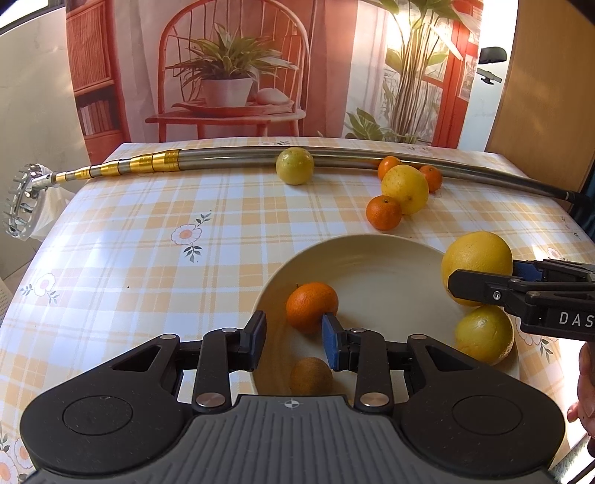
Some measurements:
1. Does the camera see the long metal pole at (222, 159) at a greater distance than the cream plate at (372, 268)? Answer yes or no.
Yes.
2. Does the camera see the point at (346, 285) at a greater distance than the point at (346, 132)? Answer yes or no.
No.
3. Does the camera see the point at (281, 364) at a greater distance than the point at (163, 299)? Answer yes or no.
No.
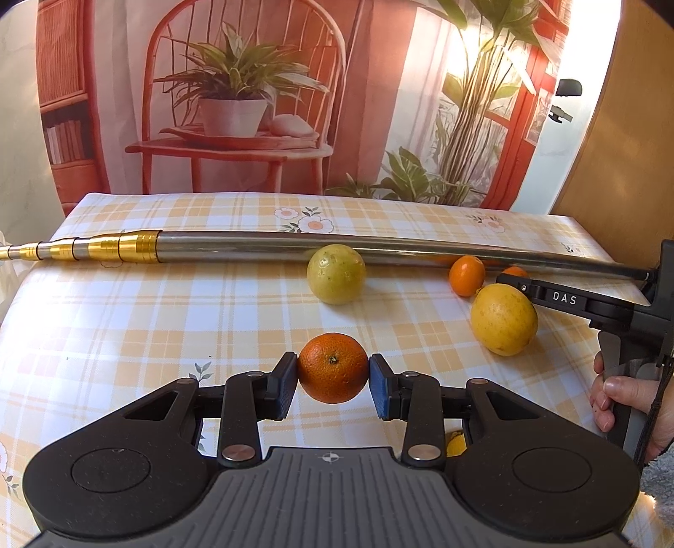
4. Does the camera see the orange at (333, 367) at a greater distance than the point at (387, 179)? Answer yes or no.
No.
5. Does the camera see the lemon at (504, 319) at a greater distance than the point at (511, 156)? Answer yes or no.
No.
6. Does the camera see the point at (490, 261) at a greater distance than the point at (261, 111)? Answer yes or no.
No.
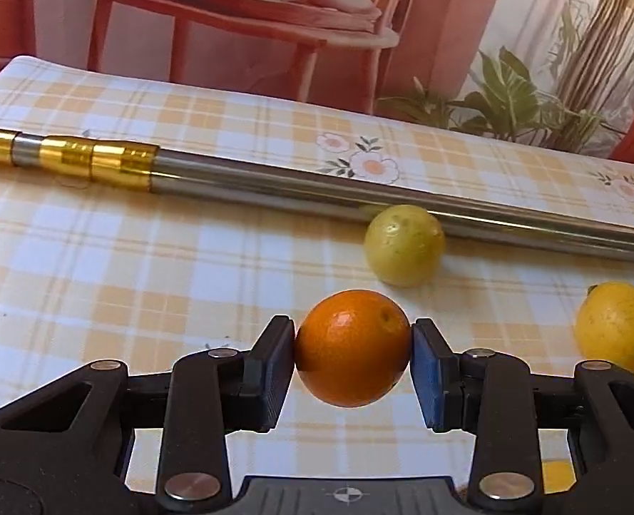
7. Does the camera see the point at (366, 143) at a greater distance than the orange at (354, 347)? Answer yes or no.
Yes.
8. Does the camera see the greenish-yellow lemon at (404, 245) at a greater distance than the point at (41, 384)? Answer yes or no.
Yes.
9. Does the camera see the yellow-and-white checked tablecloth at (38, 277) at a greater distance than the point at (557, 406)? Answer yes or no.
Yes.
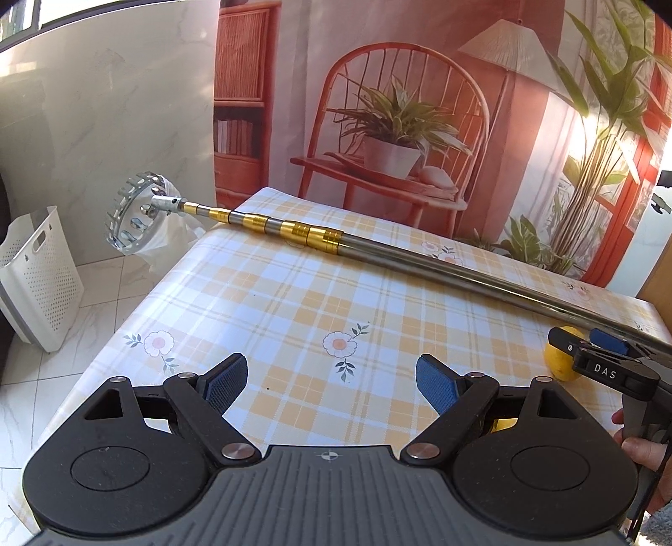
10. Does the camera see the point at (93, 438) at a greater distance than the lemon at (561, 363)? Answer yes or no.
No.
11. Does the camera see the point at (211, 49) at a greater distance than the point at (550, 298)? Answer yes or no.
Yes.
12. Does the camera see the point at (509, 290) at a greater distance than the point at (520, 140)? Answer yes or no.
No.
